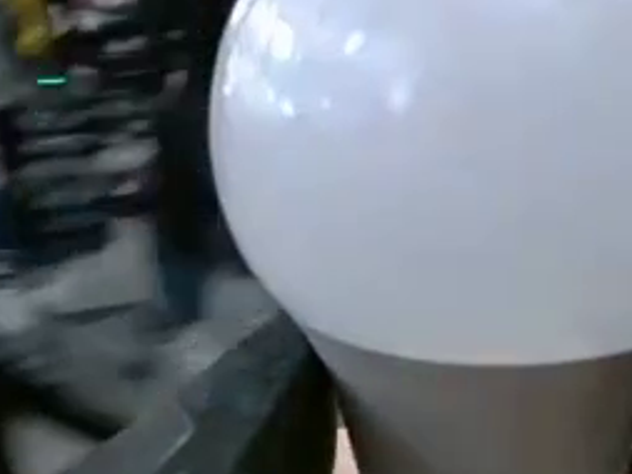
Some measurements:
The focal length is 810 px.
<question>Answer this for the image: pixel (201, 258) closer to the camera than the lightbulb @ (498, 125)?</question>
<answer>no</answer>
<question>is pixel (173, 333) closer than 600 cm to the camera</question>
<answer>yes</answer>
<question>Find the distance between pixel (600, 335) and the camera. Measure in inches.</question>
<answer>I'd say 2.8 in.</answer>
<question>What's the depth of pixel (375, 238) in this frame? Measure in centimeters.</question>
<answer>Maybe 7.3 cm.</answer>
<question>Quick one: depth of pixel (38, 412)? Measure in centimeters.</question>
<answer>51.2 cm, roughly.</answer>
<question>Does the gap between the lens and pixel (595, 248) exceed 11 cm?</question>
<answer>no</answer>
